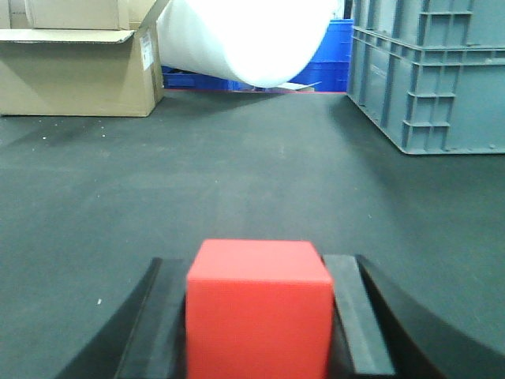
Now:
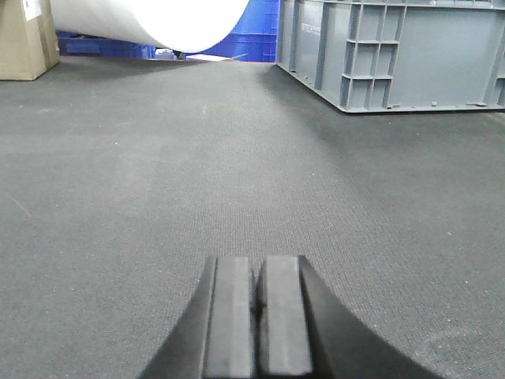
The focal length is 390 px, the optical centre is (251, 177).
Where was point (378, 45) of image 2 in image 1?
[436, 98]
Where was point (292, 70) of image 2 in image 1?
[361, 104]
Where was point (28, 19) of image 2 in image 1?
[145, 68]
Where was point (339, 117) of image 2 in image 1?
[400, 157]
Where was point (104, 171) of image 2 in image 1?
[210, 207]
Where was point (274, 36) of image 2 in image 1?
[347, 65]
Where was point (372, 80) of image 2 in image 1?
[431, 127]
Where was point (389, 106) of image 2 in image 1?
[447, 149]
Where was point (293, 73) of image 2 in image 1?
[362, 107]
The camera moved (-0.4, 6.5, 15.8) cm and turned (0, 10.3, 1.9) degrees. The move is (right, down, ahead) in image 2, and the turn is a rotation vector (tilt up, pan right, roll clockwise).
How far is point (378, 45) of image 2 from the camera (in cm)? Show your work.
In image 1: (436, 98)
Lens distortion: small
Corrected for the turn = (436, 98) rotated by (0, -10.3, -1.9) degrees = (354, 98)
Disparity in y = 98 − 45 = 53 px
Pixels from centre = 98 − 177 = -79 px
Depth = (focal length × move down − pixels from centre × move ahead) ÷ disparity = (390 × 6.5 − (-79) × 15.8) ÷ 53 = (2535 − (-1248.2)) ÷ 53 = 3783.2 ÷ 53 = 71.4 cm
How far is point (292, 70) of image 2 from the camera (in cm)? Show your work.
In image 1: (361, 104)
Lens distortion: small
Corrected for the turn = (361, 104) rotated by (0, -10.3, -1.9) degrees = (286, 104)
Disparity in y = 104 − 70 = 34 px
Pixels from centre = 104 − 177 = -73 px
Depth = (focal length × move down − pixels from centre × move ahead) ÷ disparity = (390 × 6.5 − (-73) × 15.8) ÷ 34 = (2535 − (-1153.4)) ÷ 34 = 3688.4 ÷ 34 = 108.5 cm
